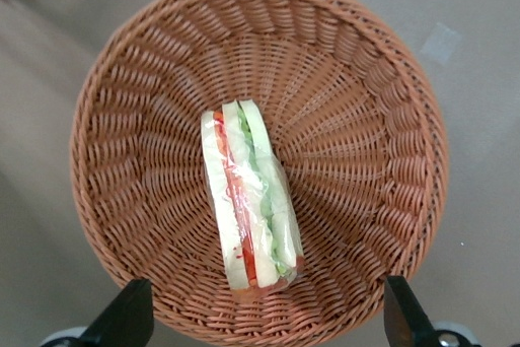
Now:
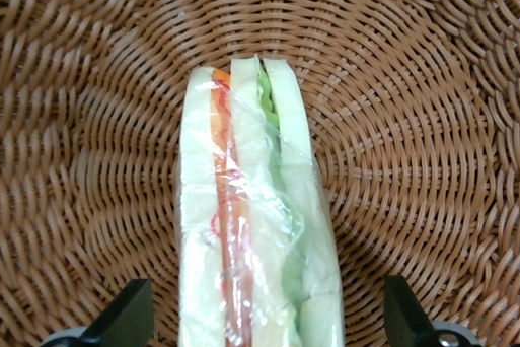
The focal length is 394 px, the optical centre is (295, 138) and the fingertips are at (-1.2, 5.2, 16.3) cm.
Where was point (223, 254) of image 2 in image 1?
[233, 203]
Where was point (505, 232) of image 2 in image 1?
[395, 174]
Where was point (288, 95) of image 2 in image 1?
[255, 120]
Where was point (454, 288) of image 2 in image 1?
[375, 212]
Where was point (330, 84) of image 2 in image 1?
[280, 108]
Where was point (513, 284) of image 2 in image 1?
[403, 203]
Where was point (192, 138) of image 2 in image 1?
[209, 153]
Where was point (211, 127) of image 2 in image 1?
[217, 145]
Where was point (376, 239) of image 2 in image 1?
[324, 191]
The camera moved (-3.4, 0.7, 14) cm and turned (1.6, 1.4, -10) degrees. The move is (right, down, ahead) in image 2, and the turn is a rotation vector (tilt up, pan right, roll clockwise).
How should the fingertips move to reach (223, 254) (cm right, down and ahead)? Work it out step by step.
Match in image 1: (233, 203)
Lens distortion: small
With the camera's turn undone = (233, 203) rotated by (-1.6, -1.4, 10) degrees = (211, 202)
Shift in y = 202 - 254 = -52 px
Pixels from centre = 202 - 138 = 64 px
Depth = (focal length * move down - pixels from centre * move ahead) / shift = (394 * 0.7 - 64 * 14) / (-52) = (275.8 - 896) / (-52) = -620.2 / (-52) = 11.9 cm
Right of the camera = (x - centre x) * depth / focal length = (223 - 295) * 11.9 / 394 = -2.2 cm
Down from the camera = (y - centre y) * depth / focal length = (254 - 138) * 11.9 / 394 = 3.5 cm
From the fingertips = (right, down, depth) - fingertips = (-2.2, 3.5, 11.9) - (-1.2, 5.2, 16.3) = (-1.0, -1.7, -4.4) cm
Between the fingers? no
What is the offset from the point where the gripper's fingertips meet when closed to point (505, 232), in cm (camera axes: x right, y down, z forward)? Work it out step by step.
Match in image 1: (395, 174)
Lens distortion: small
With the camera's turn undone = (395, 174) rotated by (-1.6, -1.4, 10) degrees = (377, 201)
Shift in x = 377 - 505 = -128 px
Pixels from centre = 377 - 295 = 82 px
Depth = (focal length * move right - pixels from centre * move ahead) / shift = (394 * (-3.4) - 82 * 14) / (-128) = (-1339.6 - 1148) / (-128) = -2487.6 / (-128) = 19.4 cm
Right of the camera = (x - centre x) * depth / focal length = (505 - 295) * 19.4 / 394 = 10.3 cm
Down from the camera = (y - centre y) * depth / focal length = (232 - 138) * 19.4 / 394 = 4.6 cm
From the fingertips = (right, down, depth) - fingertips = (10.3, 4.6, 19.4) - (-1.2, 5.2, 16.3) = (11.5, -0.6, 3.1) cm
Between the fingers? no
